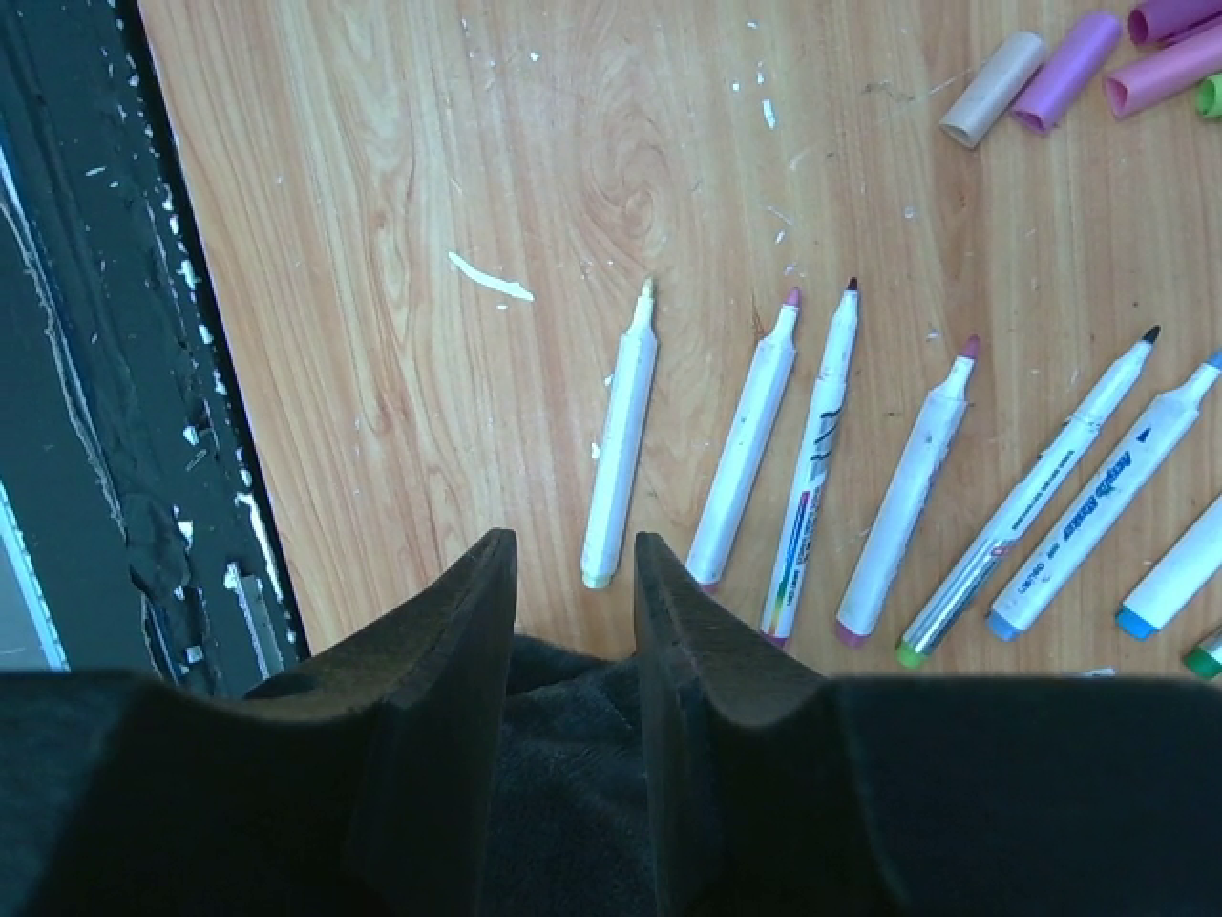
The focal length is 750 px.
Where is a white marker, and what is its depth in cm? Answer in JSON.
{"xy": [1173, 411], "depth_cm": 22.5}
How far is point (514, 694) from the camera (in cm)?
26.9
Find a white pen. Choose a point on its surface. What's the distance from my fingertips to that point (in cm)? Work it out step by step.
Where the fingertips would meet: pixel (573, 551), depth ≈ 14.9 cm
White pen: pixel (638, 344), depth ≈ 25.2 cm
Forward = object depth - fingertip depth = 25.2 - 14.9 = 10.3 cm
Right of the fingertips ≈ 1.8 cm
Down from the fingertips ≈ -5.6 cm
Total distance = √(forward² + right² + down²) = √(10.3² + 1.8² + (-5.6)²) = 11.9 cm
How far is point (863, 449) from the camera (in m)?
0.253
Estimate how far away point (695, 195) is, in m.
0.243
